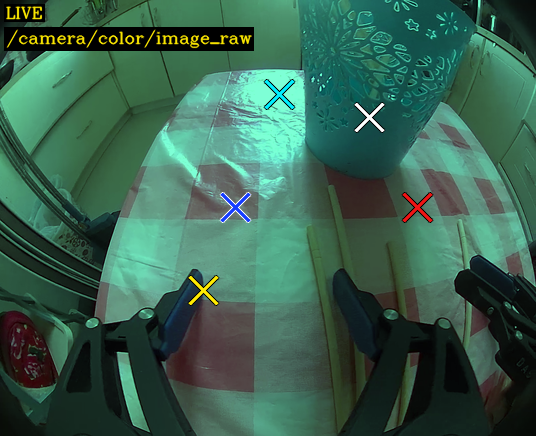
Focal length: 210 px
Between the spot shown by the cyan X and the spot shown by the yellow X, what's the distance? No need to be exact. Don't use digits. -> ten inches
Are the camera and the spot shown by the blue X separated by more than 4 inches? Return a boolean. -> true
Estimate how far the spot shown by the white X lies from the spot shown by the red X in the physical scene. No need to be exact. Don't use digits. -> four inches
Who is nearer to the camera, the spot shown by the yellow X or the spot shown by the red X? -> the spot shown by the yellow X
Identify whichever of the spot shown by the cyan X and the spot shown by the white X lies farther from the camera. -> the spot shown by the cyan X
